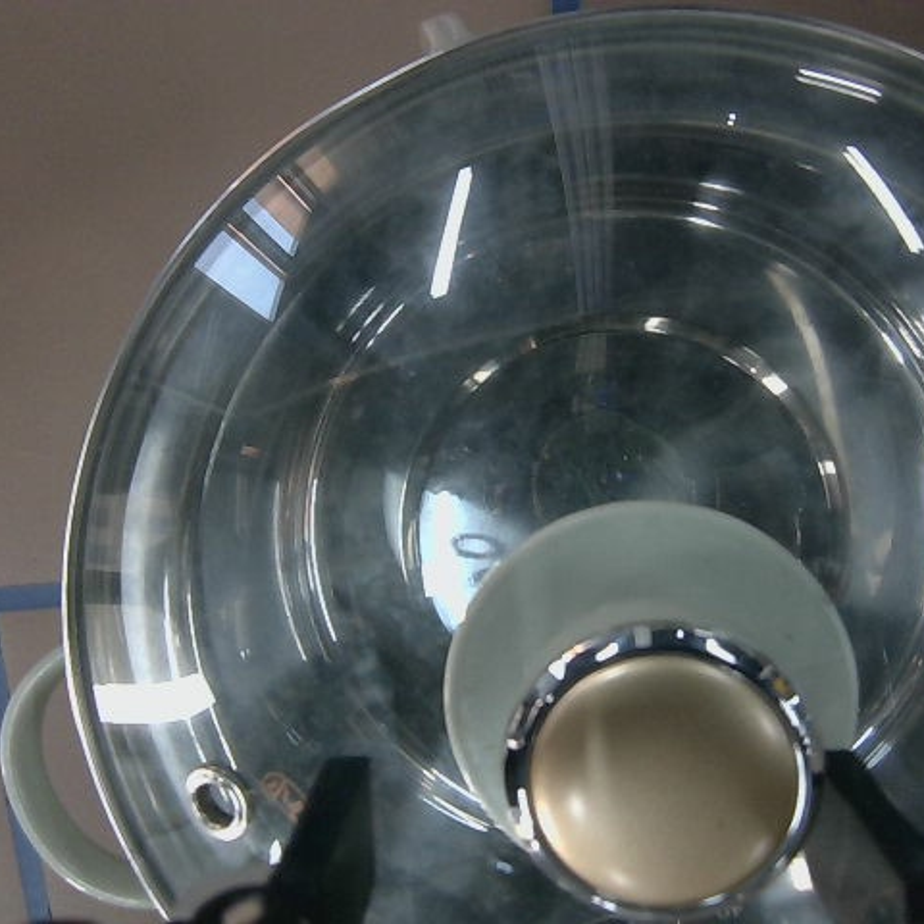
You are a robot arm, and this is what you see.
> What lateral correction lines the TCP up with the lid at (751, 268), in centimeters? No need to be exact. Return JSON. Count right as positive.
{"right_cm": 5}
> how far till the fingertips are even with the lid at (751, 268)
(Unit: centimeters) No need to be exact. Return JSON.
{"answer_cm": 9}
